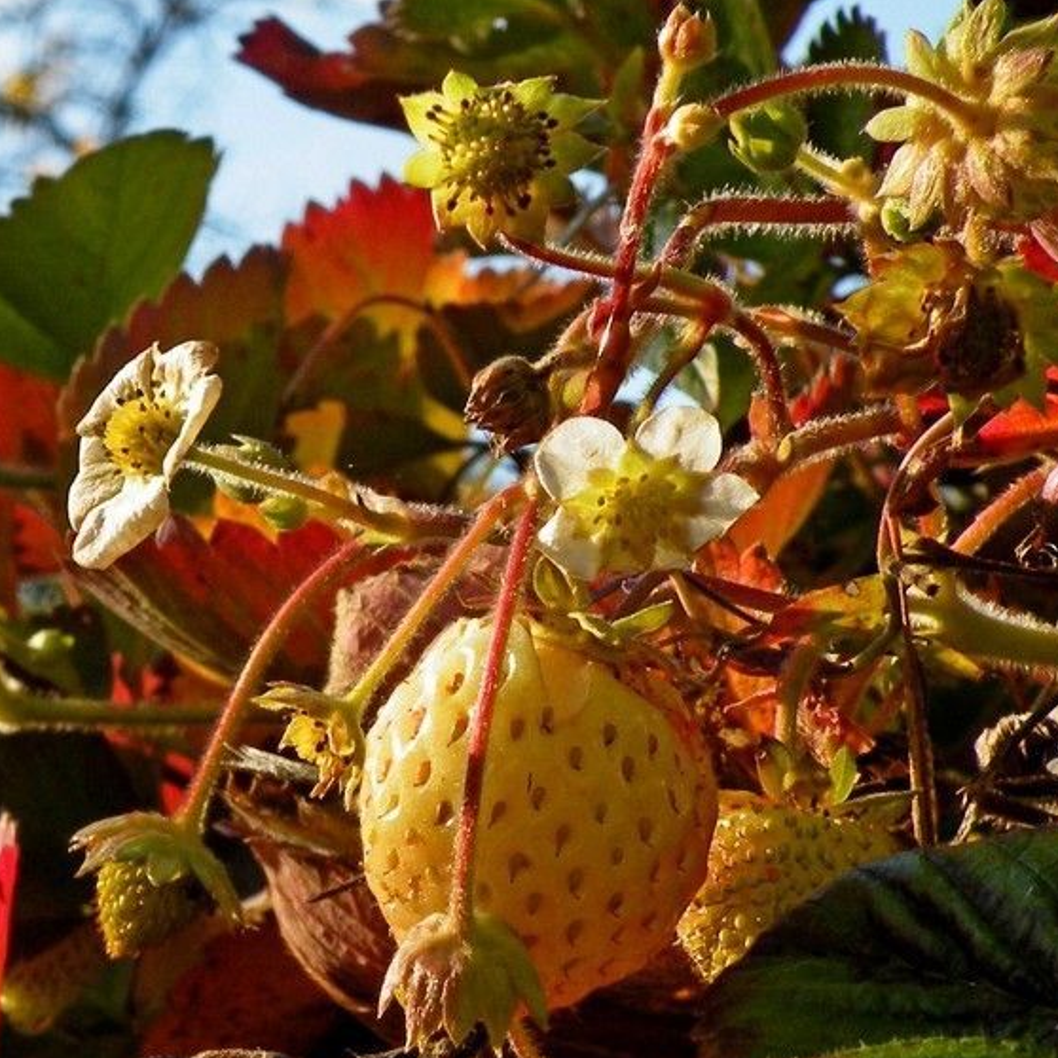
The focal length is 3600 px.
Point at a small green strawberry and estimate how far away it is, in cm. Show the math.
Position in the image: (766, 873)
Edge pixels: (679, 941), (844, 816)
Apparent size = sqrt((844 - 679)^2 + (941 - 816)^2) = 207 px
True size: about 1.5 cm
Distance from the camera = focal length * true size / apparent size = 3600 * 1.5 / 207 = 26.1 cm
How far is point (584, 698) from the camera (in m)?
0.24
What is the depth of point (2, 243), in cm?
35.9
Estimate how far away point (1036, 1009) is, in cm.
23.3
